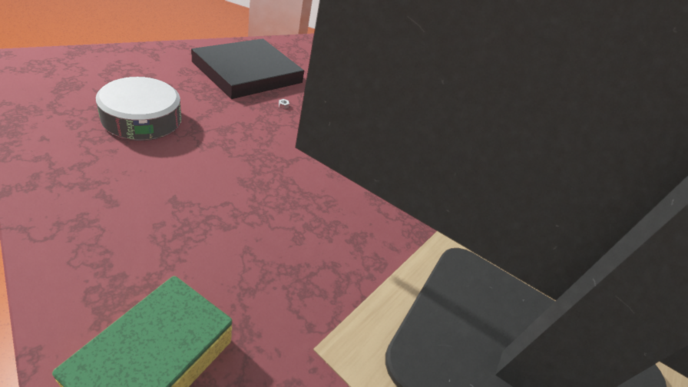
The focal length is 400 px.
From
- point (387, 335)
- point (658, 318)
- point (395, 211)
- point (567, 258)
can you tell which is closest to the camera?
point (658, 318)

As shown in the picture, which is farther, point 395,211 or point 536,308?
point 395,211

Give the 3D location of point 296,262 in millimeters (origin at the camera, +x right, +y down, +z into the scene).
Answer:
(-45, 64, 375)

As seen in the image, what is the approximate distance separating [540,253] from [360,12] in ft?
0.659

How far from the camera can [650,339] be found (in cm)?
23.6

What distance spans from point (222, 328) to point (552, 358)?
9.16 inches

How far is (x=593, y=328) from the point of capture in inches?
9.95

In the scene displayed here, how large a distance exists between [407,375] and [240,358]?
0.415 ft

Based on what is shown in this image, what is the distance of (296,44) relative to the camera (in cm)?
71.3

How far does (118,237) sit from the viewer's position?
35.4cm

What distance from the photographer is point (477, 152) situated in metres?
0.264

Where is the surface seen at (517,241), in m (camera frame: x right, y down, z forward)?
(0.121, 0.034, 0.281)

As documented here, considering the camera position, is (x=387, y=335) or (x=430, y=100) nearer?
(x=430, y=100)

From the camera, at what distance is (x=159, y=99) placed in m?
0.452

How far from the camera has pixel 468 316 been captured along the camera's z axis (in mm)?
358

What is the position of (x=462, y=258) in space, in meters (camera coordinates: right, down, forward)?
(0.120, 0.066, 0.408)

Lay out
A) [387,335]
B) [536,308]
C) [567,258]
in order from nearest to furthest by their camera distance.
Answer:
[567,258] → [387,335] → [536,308]

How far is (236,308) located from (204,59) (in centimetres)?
38.0

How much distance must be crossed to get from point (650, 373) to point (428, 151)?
0.962ft

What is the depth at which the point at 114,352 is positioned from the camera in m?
0.255

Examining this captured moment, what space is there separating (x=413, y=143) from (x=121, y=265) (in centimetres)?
25.8

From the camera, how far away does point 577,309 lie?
25.2 centimetres

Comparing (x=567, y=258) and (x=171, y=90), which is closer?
(x=567, y=258)
